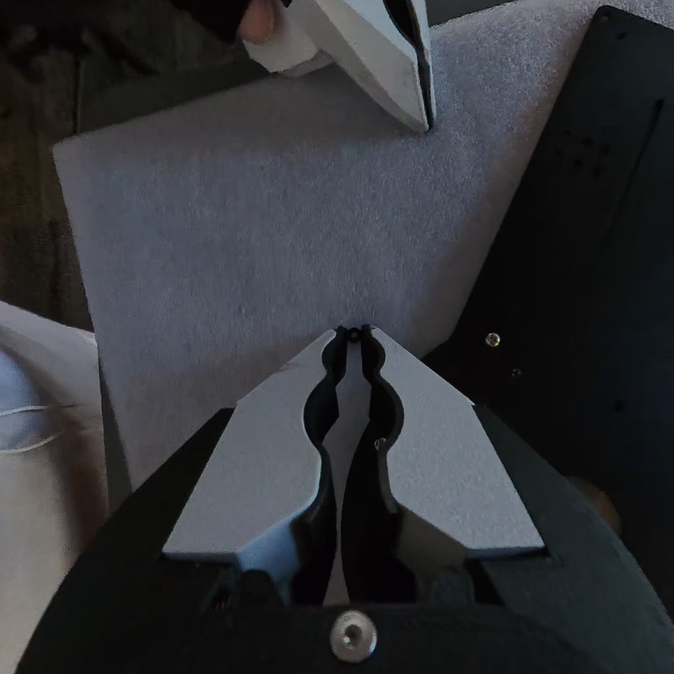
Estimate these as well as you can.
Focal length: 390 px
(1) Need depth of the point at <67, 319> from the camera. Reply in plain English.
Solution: Roughly 1.319 meters from the viewpoint.
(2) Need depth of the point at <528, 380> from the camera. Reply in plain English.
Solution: Roughly 0.138 meters from the viewpoint.
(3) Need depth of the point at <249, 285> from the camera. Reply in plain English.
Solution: Roughly 0.162 meters from the viewpoint.
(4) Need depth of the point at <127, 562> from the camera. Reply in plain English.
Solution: Roughly 0.062 meters from the viewpoint.
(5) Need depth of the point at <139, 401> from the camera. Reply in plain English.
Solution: Roughly 0.157 meters from the viewpoint.
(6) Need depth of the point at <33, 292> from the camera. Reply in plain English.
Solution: Roughly 1.345 meters from the viewpoint.
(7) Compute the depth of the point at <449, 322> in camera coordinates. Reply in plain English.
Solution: 0.152 meters or so.
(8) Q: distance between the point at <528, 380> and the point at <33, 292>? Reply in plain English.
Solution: Estimated: 1.610 meters.
